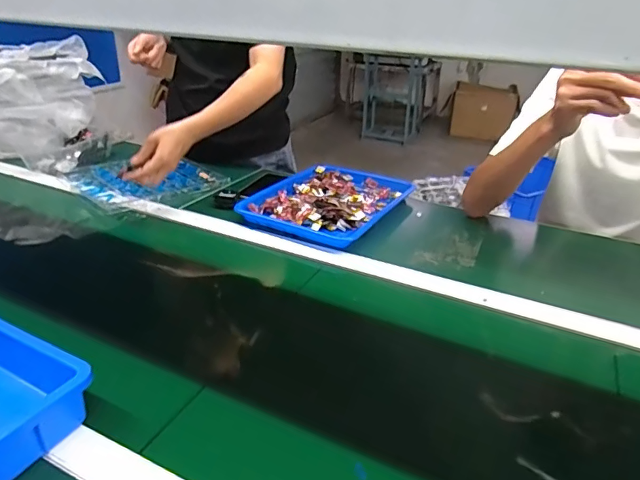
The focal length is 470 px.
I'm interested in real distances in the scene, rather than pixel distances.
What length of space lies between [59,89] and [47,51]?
0.278ft

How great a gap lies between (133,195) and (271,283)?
40.2 centimetres

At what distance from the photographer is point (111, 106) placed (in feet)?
7.270

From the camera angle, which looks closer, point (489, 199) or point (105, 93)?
point (489, 199)

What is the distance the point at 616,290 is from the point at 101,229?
1.221 meters

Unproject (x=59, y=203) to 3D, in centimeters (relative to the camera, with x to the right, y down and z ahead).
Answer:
(-66.1, -9.2, 120.2)

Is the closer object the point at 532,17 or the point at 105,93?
the point at 532,17

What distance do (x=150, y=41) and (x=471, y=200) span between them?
0.733 metres

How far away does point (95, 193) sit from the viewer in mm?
921

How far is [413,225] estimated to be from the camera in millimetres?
929

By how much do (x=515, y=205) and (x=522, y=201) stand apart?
2.8 cm

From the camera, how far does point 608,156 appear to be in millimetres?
817

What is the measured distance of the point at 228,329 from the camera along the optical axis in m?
1.370

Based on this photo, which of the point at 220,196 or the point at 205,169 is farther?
the point at 205,169

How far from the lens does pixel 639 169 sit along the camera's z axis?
802 millimetres

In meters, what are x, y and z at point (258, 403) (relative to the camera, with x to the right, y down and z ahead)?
(-0.177, 0.473, 1.375)

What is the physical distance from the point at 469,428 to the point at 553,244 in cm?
54.1

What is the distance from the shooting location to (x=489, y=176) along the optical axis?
2.674ft

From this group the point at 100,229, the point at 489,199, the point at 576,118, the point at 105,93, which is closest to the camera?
the point at 576,118

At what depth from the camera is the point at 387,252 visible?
2.953ft

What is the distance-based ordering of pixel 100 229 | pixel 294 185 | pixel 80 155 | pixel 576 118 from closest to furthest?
pixel 576 118, pixel 294 185, pixel 80 155, pixel 100 229

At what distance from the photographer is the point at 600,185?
2.785ft

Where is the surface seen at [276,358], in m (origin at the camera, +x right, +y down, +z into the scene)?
(-0.125, 0.340, 1.367)
